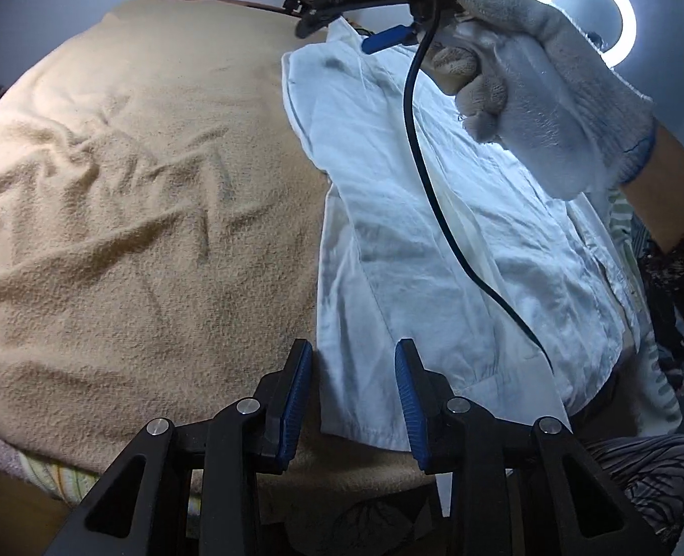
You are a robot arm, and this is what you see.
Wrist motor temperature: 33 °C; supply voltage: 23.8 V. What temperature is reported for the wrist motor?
The wrist motor temperature is reported as 33 °C.
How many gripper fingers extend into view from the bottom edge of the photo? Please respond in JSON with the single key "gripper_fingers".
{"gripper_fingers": 2}
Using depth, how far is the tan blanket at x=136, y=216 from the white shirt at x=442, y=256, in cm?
16.7 cm
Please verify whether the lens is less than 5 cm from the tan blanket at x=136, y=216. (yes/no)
No
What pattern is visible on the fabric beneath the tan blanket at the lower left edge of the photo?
The fabric beneath the tan blanket has a striped pattern.
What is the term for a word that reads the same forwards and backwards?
A palindrome.
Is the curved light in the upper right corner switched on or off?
The curved light is switched on.
